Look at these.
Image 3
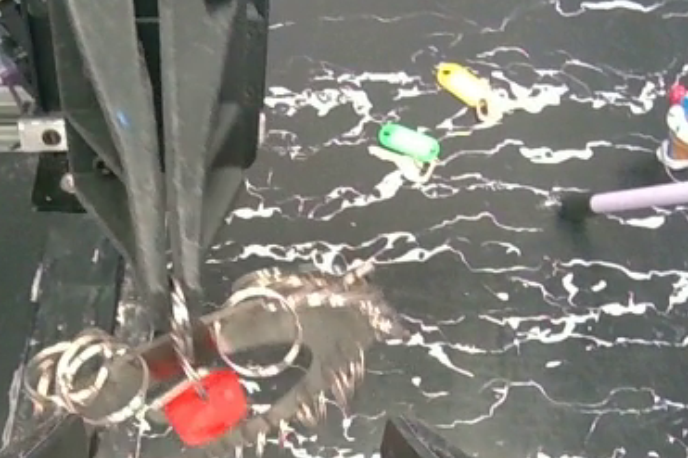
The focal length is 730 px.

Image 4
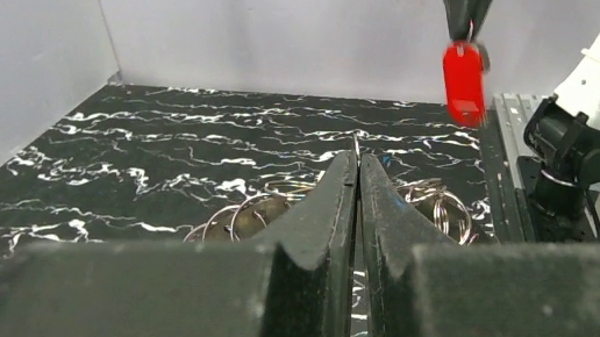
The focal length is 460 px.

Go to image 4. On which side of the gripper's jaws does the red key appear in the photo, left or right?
right

